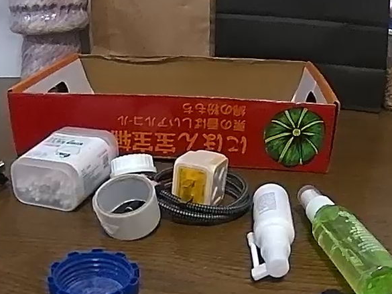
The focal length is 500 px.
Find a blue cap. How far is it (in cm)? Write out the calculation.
Pixel: (93, 285)
Opposite edges: (47, 292), (140, 280)
Size in the image = sqrt((140 - 47)**2 + (292 - 280)**2) = 94 px
Real size ~ 5.5 cm
Depth = focal length * real size / size in the image = 500 * 5.5 / 94 = 29.3 cm
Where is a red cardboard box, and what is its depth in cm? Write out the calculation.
Pixel: (172, 131)
Opposite edges: (6, 98), (336, 120)
Size in the image = sqrt((336 - 6)**2 + (120 - 98)**2) = 331 px
Real size ~ 33.7 cm
Depth = focal length * real size / size in the image = 500 * 33.7 / 331 = 50.9 cm
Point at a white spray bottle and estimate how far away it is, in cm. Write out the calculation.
Pixel: (270, 222)
Opposite edges: (250, 232), (295, 232)
Size in the image = 295 - 250 = 45 px
Real size ~ 3.2 cm
Depth = focal length * real size / size in the image = 500 * 3.2 / 45 = 35.6 cm
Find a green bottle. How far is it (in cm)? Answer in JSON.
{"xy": [353, 245], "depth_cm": 30.3}
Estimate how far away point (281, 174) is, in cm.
48.2
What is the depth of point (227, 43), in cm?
72.5
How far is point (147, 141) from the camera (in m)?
0.500
